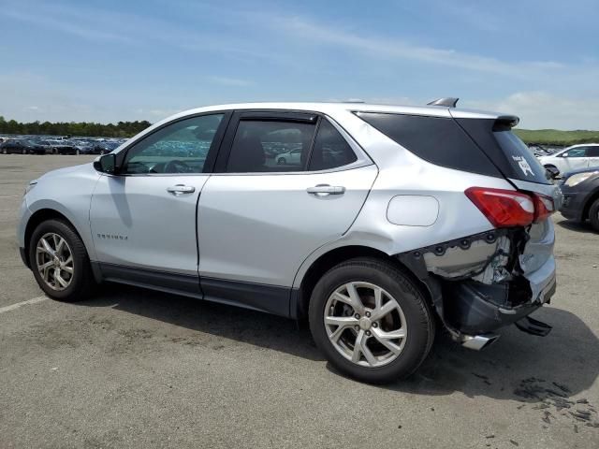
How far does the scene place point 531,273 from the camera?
3.19m

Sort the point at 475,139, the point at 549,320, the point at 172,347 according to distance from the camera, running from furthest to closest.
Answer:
the point at 549,320, the point at 172,347, the point at 475,139

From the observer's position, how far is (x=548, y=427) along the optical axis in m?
2.78

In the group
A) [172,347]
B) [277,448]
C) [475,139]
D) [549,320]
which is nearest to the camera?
[277,448]

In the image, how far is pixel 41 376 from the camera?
3.27 m

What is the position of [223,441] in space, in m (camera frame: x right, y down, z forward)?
(-0.39, 1.11, 2.63)

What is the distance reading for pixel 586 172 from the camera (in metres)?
9.02

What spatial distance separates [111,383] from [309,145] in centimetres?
198

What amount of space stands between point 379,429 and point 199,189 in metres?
2.04

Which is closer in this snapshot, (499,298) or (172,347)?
(499,298)

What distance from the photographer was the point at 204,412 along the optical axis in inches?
113

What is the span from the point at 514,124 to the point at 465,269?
1.21m

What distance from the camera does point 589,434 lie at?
107 inches

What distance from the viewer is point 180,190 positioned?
3.82 meters

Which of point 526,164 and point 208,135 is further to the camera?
point 208,135

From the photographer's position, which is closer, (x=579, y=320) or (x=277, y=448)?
(x=277, y=448)

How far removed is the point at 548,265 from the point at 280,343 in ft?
6.48

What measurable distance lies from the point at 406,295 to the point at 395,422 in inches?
28.1

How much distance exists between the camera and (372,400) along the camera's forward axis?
3.06m

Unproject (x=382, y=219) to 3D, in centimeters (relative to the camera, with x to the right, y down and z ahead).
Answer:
(50, -3, 309)

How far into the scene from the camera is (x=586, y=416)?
9.49 feet

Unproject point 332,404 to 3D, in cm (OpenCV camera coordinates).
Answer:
(19, 105, 301)

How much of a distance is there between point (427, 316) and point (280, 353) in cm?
118
